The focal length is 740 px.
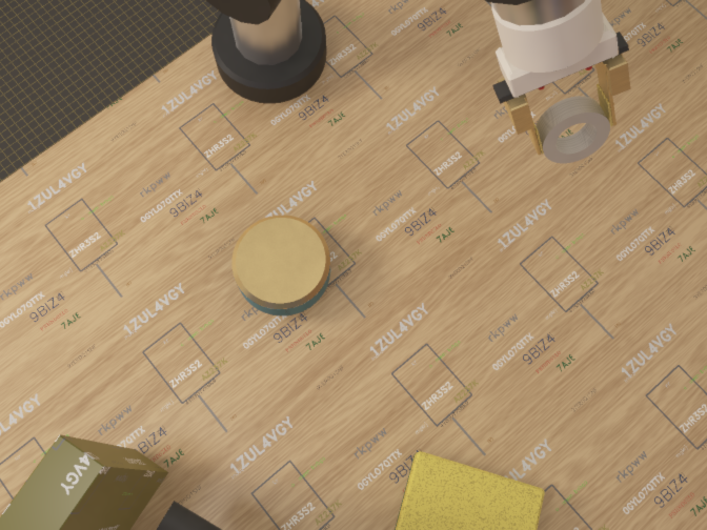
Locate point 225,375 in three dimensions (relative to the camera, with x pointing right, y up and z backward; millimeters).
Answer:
(-111, -96, -634)

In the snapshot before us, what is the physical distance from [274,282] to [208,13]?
1.220 m

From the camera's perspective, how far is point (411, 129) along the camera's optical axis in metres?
0.706

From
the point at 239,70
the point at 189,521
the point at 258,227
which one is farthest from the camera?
the point at 239,70

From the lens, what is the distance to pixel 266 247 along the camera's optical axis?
2.072ft

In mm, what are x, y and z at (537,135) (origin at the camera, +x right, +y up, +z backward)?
(139, 99, -564)

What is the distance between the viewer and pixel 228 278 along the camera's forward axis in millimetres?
659

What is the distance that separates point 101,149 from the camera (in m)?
0.693

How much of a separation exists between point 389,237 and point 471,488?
0.229m

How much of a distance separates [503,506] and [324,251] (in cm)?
25.1

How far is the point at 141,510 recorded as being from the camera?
594 millimetres

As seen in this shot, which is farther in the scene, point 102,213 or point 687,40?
point 687,40

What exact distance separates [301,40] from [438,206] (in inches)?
7.97

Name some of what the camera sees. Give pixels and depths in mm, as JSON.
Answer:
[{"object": "can", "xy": [281, 265], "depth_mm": 627}]

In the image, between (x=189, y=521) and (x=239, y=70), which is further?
(x=239, y=70)

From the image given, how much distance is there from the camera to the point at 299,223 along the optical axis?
0.638 meters

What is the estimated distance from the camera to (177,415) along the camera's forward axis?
623mm

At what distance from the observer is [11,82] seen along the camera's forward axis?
5.247 ft
